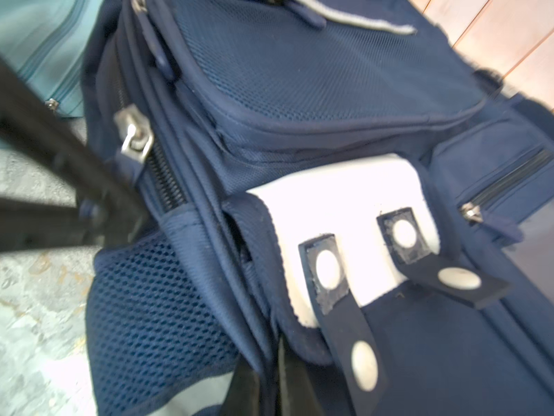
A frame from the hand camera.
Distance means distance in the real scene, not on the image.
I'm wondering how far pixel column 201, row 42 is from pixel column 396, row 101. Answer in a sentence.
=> Measured in 3D, the distance from pixel column 396, row 101 to pixel column 201, row 42 is 10.6 cm.
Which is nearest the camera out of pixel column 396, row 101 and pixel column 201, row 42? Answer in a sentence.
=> Checking pixel column 396, row 101 against pixel column 201, row 42, the one with less depth is pixel column 201, row 42.
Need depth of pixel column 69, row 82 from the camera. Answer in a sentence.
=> From the viewpoint of this photo, pixel column 69, row 82 is 19.8 cm away.
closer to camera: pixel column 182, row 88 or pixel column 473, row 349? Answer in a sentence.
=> When pixel column 182, row 88 and pixel column 473, row 349 are compared by distance to the camera, the closer is pixel column 182, row 88.
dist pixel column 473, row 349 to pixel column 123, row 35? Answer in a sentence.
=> A straight line from pixel column 473, row 349 to pixel column 123, row 35 would be 22.0 cm long.
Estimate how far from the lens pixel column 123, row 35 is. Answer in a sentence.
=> Pixel column 123, row 35 is at a depth of 10.6 cm.
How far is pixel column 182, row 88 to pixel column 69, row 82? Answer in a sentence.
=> Between pixel column 182, row 88 and pixel column 69, row 82, the distance is 19.0 cm.
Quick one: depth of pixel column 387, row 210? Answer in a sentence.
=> Pixel column 387, row 210 lies at roughly 12.3 cm from the camera.
